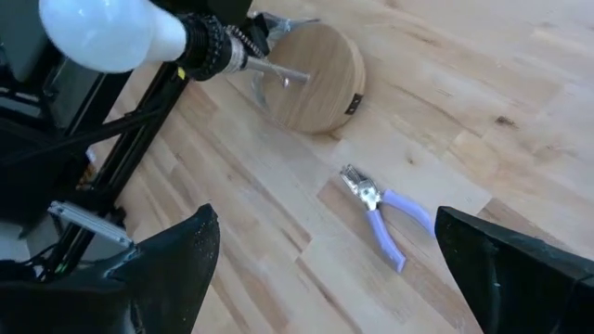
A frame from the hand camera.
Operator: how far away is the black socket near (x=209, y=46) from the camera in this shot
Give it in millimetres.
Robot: 280 millimetres
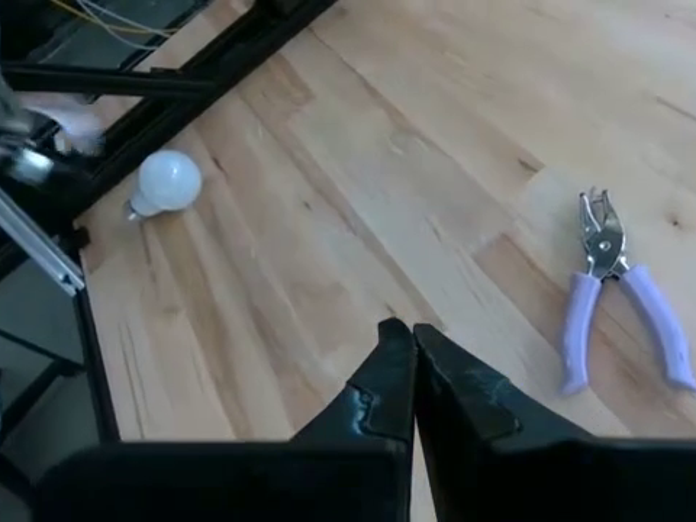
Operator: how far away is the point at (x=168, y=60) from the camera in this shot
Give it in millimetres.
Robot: 634 millimetres
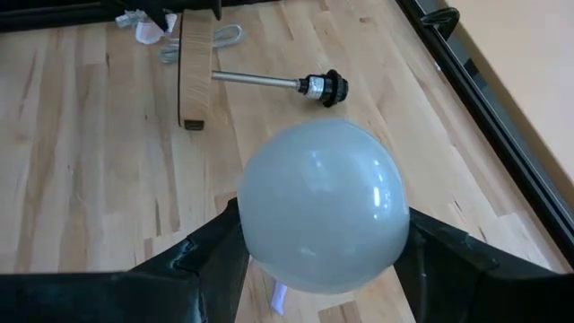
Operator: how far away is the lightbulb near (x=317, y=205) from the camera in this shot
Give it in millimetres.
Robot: 83 millimetres
